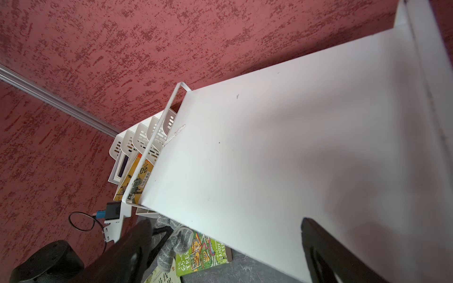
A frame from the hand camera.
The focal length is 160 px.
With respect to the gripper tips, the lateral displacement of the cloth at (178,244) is 10.8 cm left.
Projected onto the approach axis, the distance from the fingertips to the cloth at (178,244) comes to 16.6 cm.
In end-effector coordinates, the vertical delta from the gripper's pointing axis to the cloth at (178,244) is 28.4 cm down.
